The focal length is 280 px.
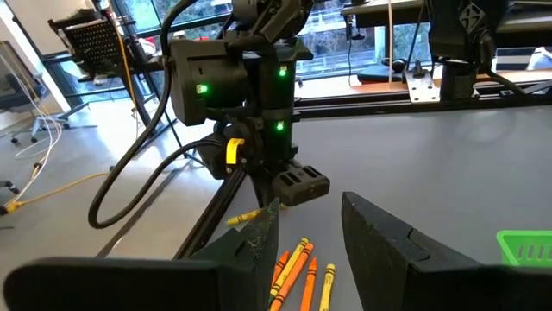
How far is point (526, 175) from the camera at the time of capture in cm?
35.3

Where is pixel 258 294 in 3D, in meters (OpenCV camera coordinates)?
(-0.005, 0.033, 0.067)

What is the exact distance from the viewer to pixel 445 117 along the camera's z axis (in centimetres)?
50.5

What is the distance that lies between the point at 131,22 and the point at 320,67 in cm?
189.6

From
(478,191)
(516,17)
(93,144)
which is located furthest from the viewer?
(93,144)

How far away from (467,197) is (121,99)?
4021mm

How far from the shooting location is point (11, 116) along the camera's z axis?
350.1 cm

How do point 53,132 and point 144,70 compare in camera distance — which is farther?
point 53,132

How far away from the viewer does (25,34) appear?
335.1 centimetres

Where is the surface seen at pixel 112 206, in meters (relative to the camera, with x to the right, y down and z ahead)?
(-1.177, 0.343, 1.964)

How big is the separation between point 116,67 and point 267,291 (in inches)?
91.40

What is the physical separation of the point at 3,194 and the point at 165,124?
1449mm

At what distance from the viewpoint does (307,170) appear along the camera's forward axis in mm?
299

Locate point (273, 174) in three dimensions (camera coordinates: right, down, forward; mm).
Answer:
(-5, 18, 311)

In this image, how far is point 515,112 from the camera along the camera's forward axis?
1.555 ft

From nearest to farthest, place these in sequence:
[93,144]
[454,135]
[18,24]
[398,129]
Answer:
1. [454,135]
2. [398,129]
3. [93,144]
4. [18,24]

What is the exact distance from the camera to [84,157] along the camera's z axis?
2.747 m

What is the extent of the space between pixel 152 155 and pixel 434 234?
2575 millimetres

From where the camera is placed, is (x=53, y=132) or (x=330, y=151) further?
(x=53, y=132)

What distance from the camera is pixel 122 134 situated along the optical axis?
3.071 m

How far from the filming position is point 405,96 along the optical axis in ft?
1.887

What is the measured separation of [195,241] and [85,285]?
0.333 metres
